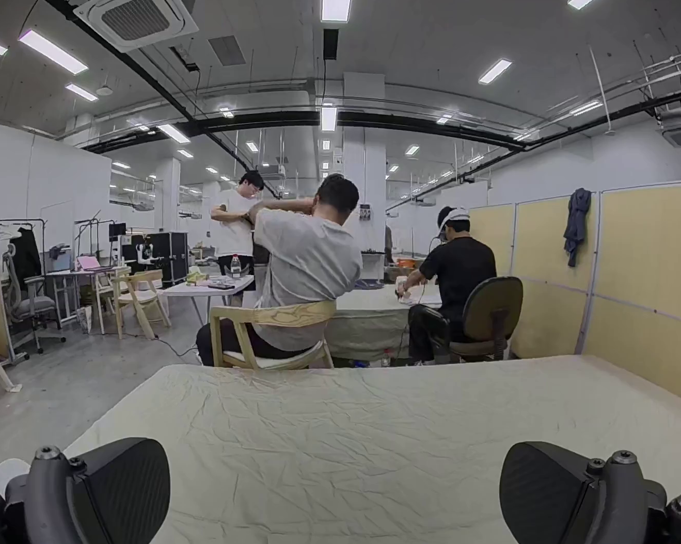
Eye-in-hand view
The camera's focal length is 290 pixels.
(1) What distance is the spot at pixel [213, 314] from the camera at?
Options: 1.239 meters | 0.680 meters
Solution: 1.239 meters
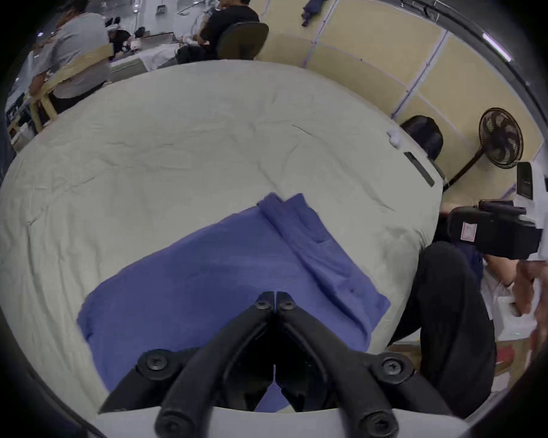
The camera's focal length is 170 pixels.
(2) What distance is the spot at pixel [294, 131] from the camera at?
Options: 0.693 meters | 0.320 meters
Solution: 0.320 meters
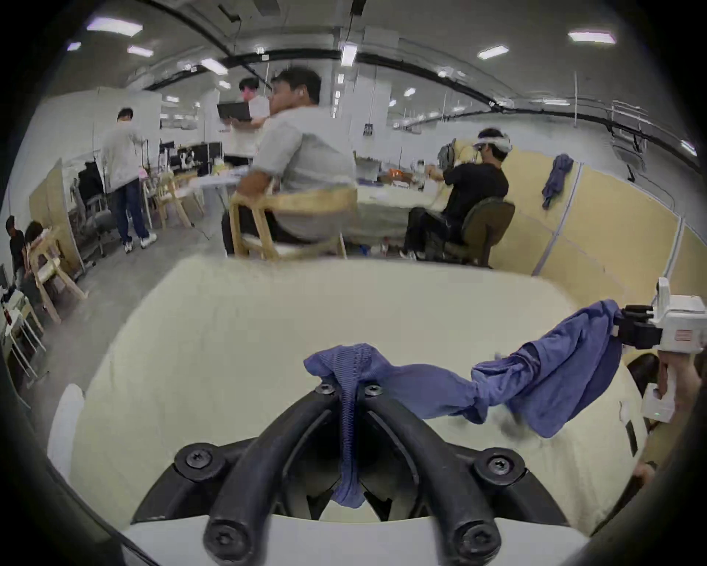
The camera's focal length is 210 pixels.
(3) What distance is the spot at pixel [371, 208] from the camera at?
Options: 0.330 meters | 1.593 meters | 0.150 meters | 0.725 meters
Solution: 1.593 meters
